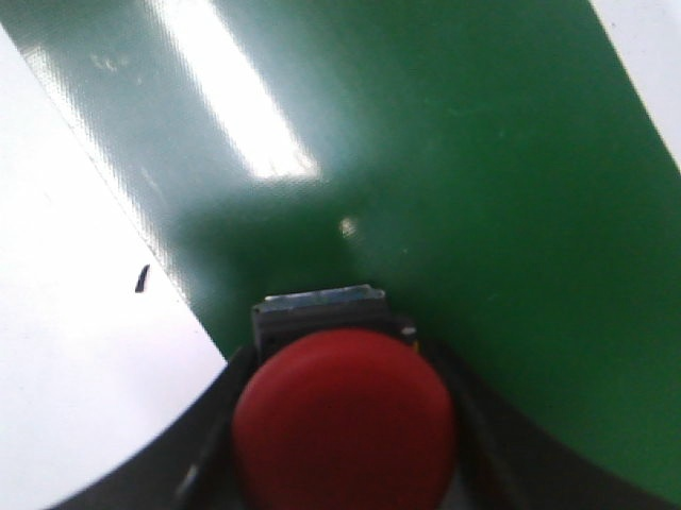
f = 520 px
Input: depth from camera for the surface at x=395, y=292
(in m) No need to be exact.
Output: It's about 0.16 m away.
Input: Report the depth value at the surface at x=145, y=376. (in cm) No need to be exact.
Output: 23 cm from the camera.
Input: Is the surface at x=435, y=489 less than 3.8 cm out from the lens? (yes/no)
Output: No
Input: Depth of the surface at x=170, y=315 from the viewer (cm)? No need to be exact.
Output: About 23 cm from the camera.
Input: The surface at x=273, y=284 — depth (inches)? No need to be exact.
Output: Somewhere near 6 in.
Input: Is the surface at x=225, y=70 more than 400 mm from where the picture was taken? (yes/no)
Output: No
